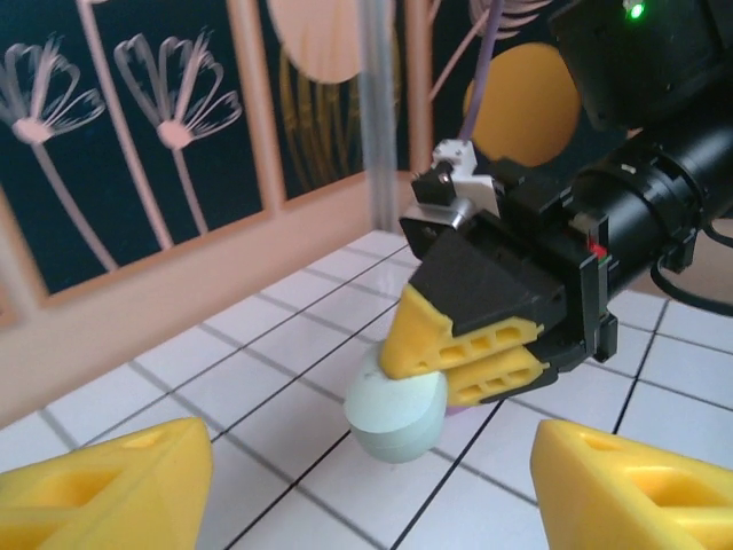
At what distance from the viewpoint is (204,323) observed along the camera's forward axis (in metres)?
0.623

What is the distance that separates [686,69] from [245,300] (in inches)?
23.15

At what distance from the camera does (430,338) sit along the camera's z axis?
18.3 centimetres

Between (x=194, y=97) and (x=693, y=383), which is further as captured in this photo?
(x=194, y=97)

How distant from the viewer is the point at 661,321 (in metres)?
0.553

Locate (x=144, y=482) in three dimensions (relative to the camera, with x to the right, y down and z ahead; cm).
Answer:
(-3.3, 3.1, 6.8)

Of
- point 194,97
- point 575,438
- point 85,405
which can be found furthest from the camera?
point 194,97

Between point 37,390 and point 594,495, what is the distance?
58.9cm

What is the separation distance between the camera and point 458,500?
1.180 feet

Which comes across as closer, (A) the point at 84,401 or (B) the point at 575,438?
(B) the point at 575,438

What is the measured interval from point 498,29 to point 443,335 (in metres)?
0.634

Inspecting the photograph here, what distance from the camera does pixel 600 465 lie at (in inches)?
2.81

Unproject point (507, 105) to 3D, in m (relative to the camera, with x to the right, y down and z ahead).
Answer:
(0.221, -0.264, 0.693)

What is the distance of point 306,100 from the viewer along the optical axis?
2.317 ft

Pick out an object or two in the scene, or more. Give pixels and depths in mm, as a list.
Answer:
- mint charging case (395, 407): 181 mm

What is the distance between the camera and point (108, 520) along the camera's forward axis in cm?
5.9

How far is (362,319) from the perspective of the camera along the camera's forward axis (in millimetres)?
606

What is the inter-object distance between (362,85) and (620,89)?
662mm
